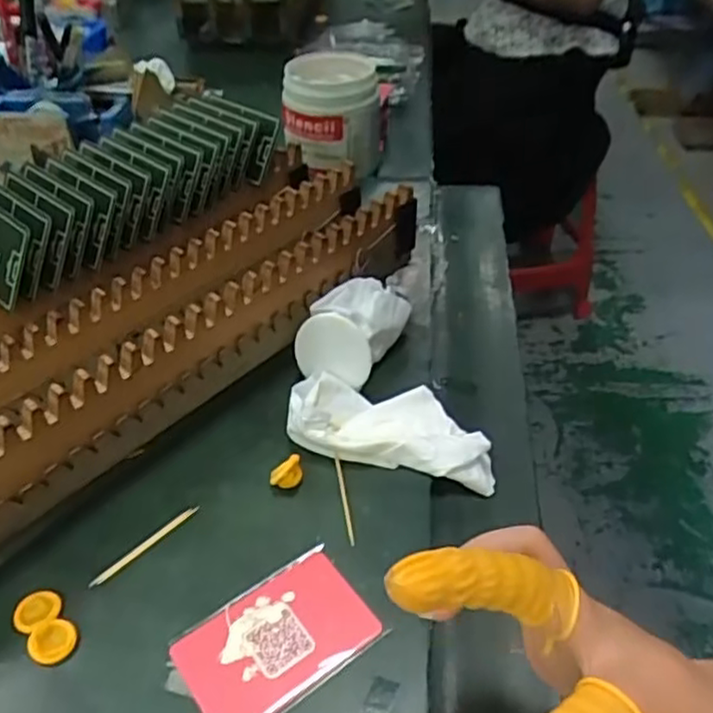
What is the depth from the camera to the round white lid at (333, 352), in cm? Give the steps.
Opposite edges: (294, 352), (371, 352)
True size across the line of sight ≈ 4.8 cm
Apparent size = 371 − 294 = 77 px
Focal length ≈ 680 px
Distance from the camera = focal length × true size ÷ apparent size = 680 × 4.8 ÷ 77 = 42.4 cm
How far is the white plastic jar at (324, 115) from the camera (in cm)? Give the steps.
Opposite edges: (330, 51), (330, 169)
True size across the line of sight ≈ 11.8 cm
Apparent size = 169 − 51 = 118 px
Distance from the camera = focal length × true size ÷ apparent size = 680 × 11.8 ÷ 118 = 68.0 cm
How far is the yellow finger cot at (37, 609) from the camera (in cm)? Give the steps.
Opposite edges: (12, 624), (61, 596)
True size across the line of sight ≈ 2.7 cm
Apparent size = √((61 − 12)² + (624 − 596)²) = 56 px
Distance from the camera = focal length × true size ÷ apparent size = 680 × 2.7 ÷ 56 = 32.8 cm
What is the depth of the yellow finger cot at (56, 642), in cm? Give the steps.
Opposite edges: (26, 641), (78, 641)
True size across the line of sight ≈ 2.4 cm
Apparent size = 78 − 26 = 52 px
Distance from the camera = focal length × true size ÷ apparent size = 680 × 2.4 ÷ 52 = 31.4 cm
